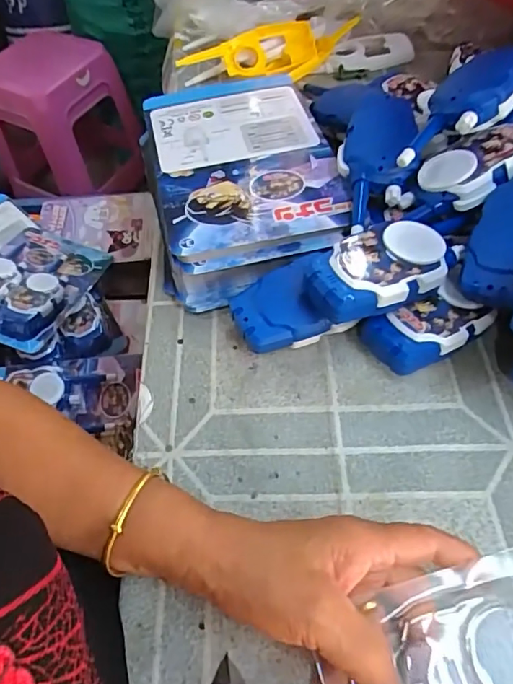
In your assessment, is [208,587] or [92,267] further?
[92,267]

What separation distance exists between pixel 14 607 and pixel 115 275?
2.431 ft

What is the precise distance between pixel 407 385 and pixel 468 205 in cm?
15.0

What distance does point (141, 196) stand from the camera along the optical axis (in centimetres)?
91.7

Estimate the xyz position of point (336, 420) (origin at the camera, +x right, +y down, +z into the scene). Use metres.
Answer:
(0.057, 0.056, 0.377)

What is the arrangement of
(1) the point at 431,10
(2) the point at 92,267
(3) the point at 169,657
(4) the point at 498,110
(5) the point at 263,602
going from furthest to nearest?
(2) the point at 92,267 > (1) the point at 431,10 > (4) the point at 498,110 > (3) the point at 169,657 > (5) the point at 263,602

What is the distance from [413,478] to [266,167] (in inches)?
11.74

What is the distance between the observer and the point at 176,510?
286 mm

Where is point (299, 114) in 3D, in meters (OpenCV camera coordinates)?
(0.043, -0.235, 0.511)

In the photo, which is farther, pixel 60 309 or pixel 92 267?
pixel 92 267

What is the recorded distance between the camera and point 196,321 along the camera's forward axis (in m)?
0.429

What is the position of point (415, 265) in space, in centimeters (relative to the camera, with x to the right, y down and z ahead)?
(11.3, -5.5, 36.7)

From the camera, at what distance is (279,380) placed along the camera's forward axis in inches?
15.56

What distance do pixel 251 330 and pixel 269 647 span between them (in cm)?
20.2

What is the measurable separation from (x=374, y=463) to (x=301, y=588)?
0.131m

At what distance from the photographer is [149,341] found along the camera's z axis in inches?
16.60

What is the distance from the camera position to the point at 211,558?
269 millimetres

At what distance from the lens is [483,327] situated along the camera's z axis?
0.397 m

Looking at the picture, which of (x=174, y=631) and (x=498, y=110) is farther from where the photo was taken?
(x=498, y=110)

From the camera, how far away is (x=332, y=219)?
429 mm

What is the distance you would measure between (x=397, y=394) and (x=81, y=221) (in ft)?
2.451

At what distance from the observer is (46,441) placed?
1.031ft

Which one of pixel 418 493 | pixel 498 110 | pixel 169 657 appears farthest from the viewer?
pixel 498 110
